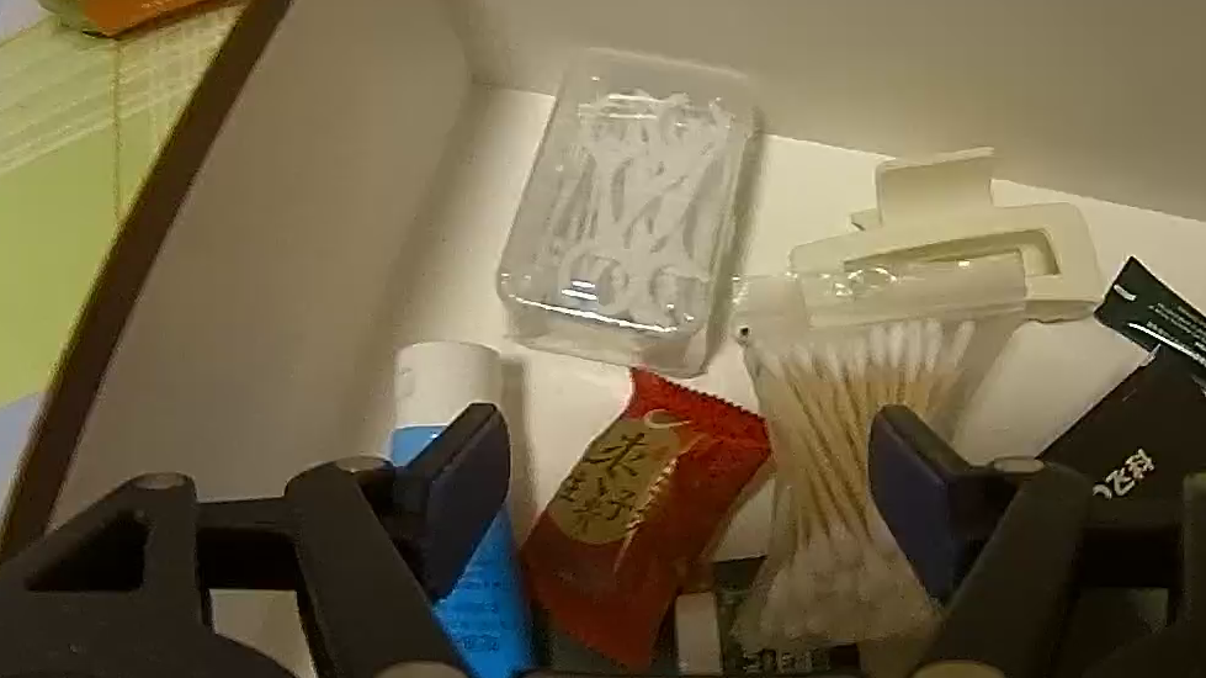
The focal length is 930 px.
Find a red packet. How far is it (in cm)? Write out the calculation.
Location: (649, 492)
Opposite edges: (570, 473), (705, 550)
Size in pixels = √((705 - 570)² + (550 - 473)²) = 155 px
True size ≈ 3.7 cm
Distance from the camera = focal length · true size / size in pixels = 930 · 3.7 / 155 = 22.2 cm
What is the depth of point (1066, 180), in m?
0.277
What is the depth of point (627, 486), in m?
0.206
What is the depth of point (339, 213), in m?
0.218
